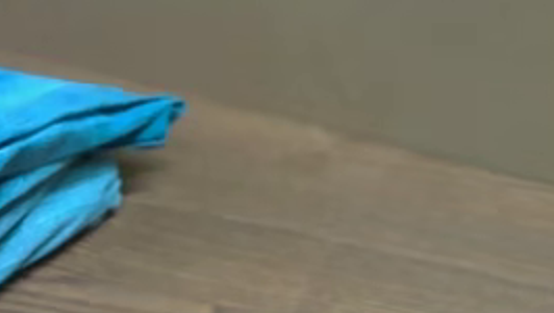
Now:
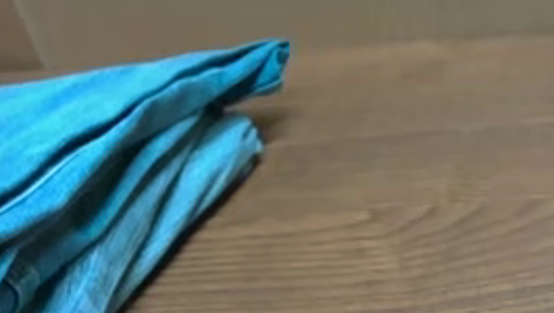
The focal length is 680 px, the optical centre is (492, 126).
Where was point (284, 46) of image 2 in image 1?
[177, 106]
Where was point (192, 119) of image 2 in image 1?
[58, 165]
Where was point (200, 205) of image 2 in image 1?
[36, 254]
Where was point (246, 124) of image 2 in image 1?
[112, 174]
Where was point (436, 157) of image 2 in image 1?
[294, 263]
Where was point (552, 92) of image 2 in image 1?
[421, 225]
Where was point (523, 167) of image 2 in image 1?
[374, 300]
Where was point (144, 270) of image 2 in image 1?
out of view
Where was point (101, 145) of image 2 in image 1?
out of view
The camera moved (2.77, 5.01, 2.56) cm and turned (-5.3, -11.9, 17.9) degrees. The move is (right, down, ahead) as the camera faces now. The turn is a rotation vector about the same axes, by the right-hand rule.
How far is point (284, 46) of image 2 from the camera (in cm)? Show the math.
Same point in image 1: (177, 106)
Lens distortion: small
Corrected for the turn = (177, 106) rotated by (5.3, 11.9, -17.9) degrees = (332, 118)
Parallax in y = 118 - 46 = 72 px
Pixels from centre = 118 - 126 = -8 px
Depth = (focal length * move down - pixels from centre * move ahead) / parallax = (680 * 5.01 - (-8) * 2.56) / 72 = (3406.8 - (-20.48)) / 72 = 3427.28 / 72 = 47.6 cm
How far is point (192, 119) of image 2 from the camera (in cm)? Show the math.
Same point in image 1: (58, 165)
Lens distortion: too large to triangulate
Depth ~ 39.6 cm
